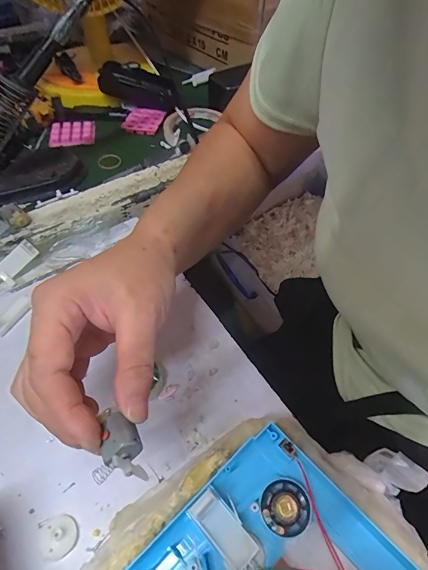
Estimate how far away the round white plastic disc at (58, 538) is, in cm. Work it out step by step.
Edges: (58, 515), (58, 560)
Real size ≈ 2.9 cm
Apparent size = 560 - 515 = 45 px
Focal length ≈ 360 px
Distance = focal length · real size / apparent size = 360 · 2.9 / 45 = 23.2 cm
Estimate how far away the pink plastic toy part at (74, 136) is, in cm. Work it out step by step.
Edges: (49, 136), (95, 132)
Real size ≈ 6.4 cm
Apparent size = √((95 - 49)² + (136 - 132)²) = 46 px
Distance = focal length · real size / apparent size = 360 · 6.4 / 46 = 50.1 cm
